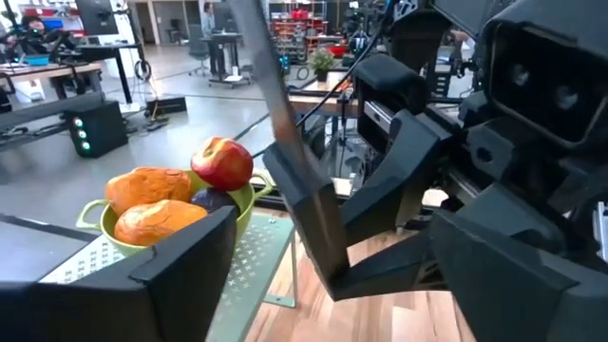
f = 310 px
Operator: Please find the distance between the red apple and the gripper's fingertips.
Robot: 24.4 centimeters.
